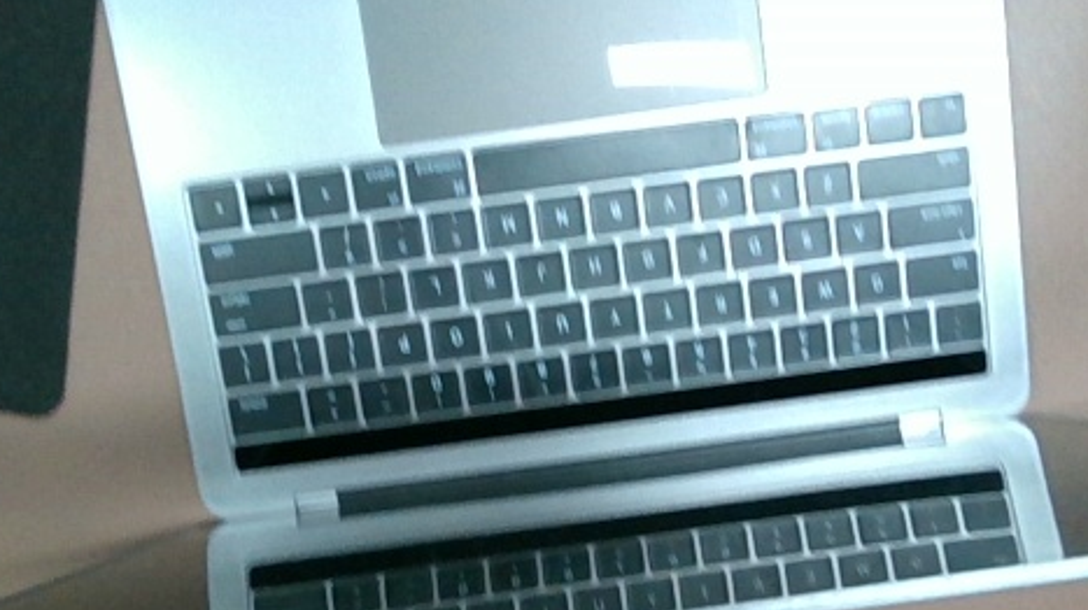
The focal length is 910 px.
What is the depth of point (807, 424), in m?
0.33
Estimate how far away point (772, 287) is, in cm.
31.8
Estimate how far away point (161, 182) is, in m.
0.31
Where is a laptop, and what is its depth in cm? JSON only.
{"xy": [581, 194], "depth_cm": 31.2}
